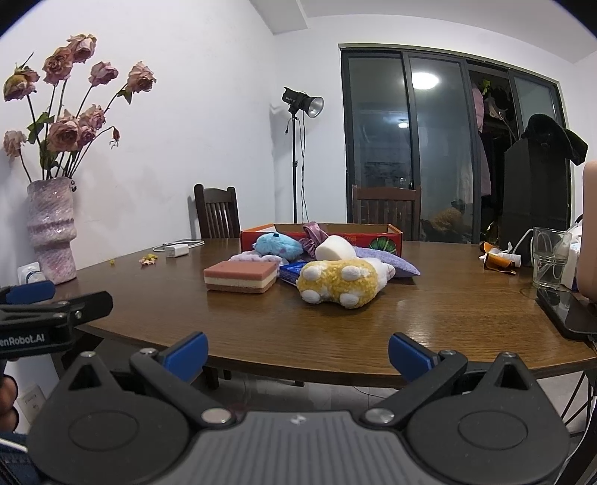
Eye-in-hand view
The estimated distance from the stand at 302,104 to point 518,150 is 5.5 feet.
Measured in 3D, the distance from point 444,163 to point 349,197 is 3.0 feet.
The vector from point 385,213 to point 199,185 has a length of 3.3 feet.
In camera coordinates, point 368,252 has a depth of 1.5 feet.
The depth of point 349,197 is 7.3 feet.
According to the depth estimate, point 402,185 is 7.2 feet from the camera.
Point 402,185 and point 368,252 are 6.6 feet apart.
